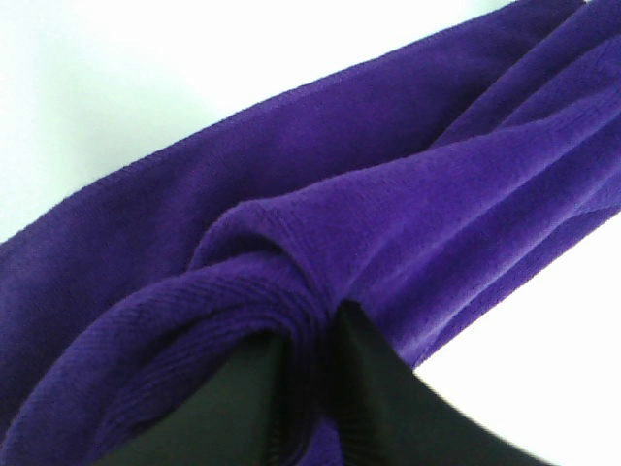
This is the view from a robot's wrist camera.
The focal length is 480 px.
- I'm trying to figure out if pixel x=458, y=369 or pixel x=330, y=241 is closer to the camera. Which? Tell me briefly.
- pixel x=330, y=241
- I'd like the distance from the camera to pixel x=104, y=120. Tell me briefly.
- That's 18.1 cm.
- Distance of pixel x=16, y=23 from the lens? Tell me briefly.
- The camera is 18.1 cm from pixel x=16, y=23.
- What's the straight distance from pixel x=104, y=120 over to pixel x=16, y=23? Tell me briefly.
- They're about 4.9 cm apart.
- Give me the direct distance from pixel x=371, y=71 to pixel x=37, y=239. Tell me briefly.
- Estimated: 14.9 cm.
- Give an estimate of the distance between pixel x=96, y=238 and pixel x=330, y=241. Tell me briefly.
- 9.7 cm
